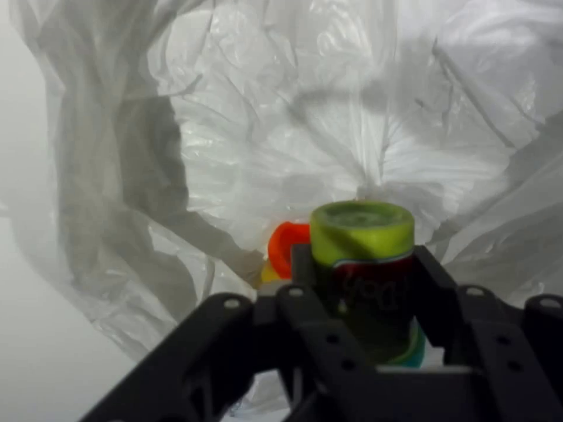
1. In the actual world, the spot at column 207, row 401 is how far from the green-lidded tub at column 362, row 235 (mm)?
69 mm.
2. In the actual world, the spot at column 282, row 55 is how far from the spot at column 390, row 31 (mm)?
53 mm.
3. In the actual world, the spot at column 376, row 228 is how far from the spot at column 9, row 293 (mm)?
316 mm.
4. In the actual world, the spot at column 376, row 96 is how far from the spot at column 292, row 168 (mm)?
59 mm.
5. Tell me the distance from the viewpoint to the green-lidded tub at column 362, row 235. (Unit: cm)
13.9 cm.
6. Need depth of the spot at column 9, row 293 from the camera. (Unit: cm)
33.4 cm.
